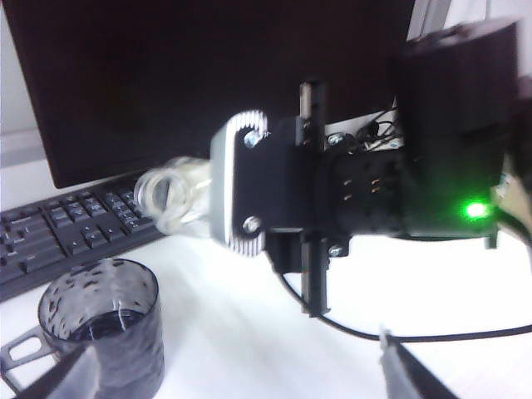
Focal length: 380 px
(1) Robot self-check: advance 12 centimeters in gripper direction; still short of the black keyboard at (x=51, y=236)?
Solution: yes
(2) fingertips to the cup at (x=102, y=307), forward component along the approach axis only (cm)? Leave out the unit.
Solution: 16.3
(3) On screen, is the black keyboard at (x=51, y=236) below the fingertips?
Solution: no
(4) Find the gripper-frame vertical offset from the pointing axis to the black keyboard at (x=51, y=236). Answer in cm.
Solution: 15.6 down
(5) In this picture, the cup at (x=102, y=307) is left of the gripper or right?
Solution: left
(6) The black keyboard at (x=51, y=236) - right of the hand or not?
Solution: no
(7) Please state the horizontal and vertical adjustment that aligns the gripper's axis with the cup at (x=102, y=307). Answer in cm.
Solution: 13.2 left and 14.9 down
